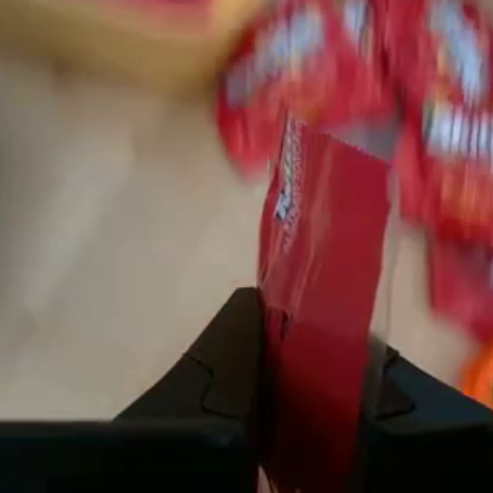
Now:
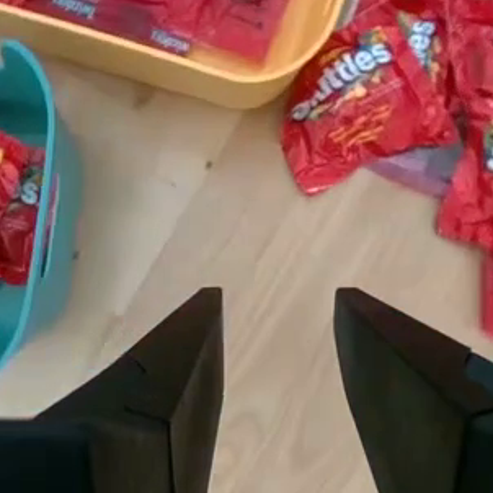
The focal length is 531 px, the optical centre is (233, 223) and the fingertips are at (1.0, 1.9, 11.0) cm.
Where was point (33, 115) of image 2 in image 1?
out of view
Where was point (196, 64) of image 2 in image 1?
[119, 19]
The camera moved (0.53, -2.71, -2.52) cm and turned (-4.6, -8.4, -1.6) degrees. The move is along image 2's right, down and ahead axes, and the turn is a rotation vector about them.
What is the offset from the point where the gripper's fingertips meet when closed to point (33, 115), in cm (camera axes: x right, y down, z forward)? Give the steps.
Same point in image 1: out of view, so can't triangulate
Depth ≈ 27.1 cm
Right of the camera = (x - centre x) · depth / focal length = (33 - 233) · 27.1 / 531 = -10.2 cm
Down from the camera = (y - centre y) · depth / focal length = (115 - 223) · 27.1 / 531 = -5.5 cm
Offset = (right, down, depth) - fingertips = (-10.2, -5.5, 27.1) - (1.0, 1.9, 11.0) = (-11.2, -7.4, 16.1) cm
Between the fingers? no
